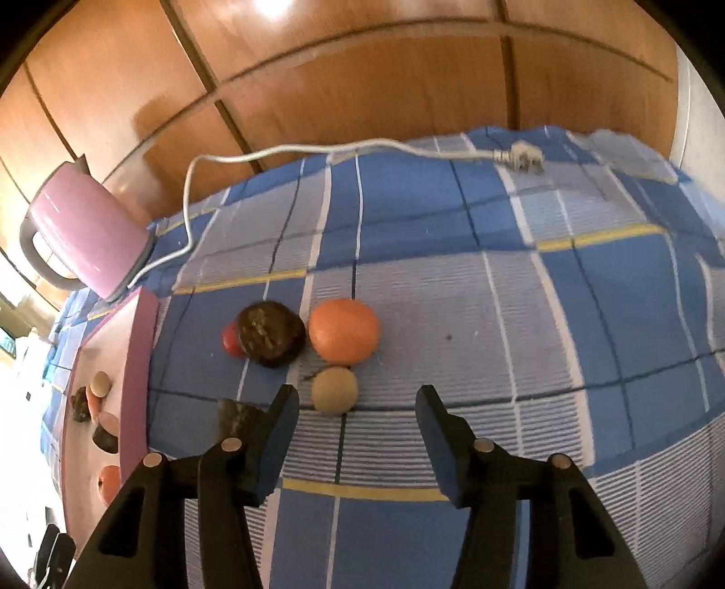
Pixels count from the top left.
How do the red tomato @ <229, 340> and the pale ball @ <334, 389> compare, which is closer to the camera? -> The pale ball
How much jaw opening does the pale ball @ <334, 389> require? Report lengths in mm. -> About 25 millimetres
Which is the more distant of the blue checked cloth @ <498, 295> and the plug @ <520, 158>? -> The plug
